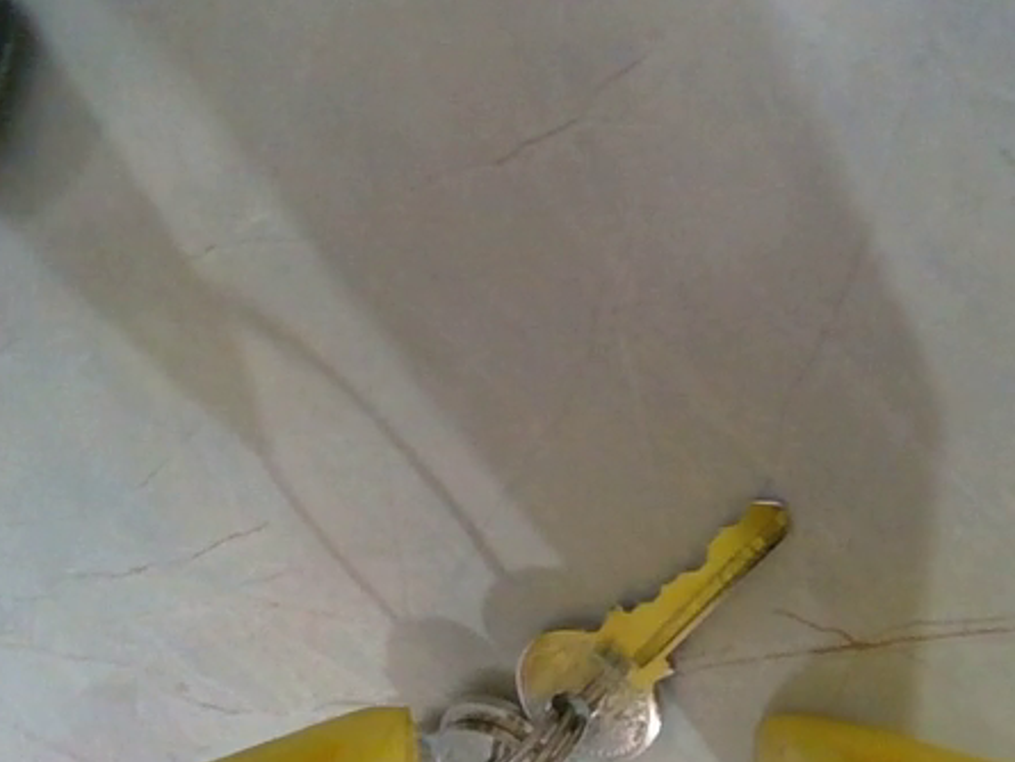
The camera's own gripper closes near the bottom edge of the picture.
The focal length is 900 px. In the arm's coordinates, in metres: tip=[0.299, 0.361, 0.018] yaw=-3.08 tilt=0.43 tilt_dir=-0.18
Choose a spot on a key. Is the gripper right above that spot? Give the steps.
Key: pixel (660, 626)
Spot straight below the gripper: (610, 719)
Error right in the image ≈ 0.005 m
Error up in the image ≈ 0.014 m
Image right, in the arm's axes = (cos(yaw), sin(yaw)) = (cos(-3.08), sin(-3.08)) = (-0.998, -0.062)
Image up, in the arm's axes = (-sin(yaw), cos(yaw)) = (0.062, -0.998)
Move = error right * image right + error up * image up = 0.005 * (-0.998, -0.062) + 0.014 * (0.062, -0.998) = (-0.004, -0.014) m
New position = tip + move = (0.299, 0.361) + (-0.004, -0.014) = (0.295, 0.347) m
Distance to move = sqrt((-0.004)^2 + (-0.014)^2) = 0.015 m
Lined up (within 0.02 m)? 0.015 < 0.02, so yes
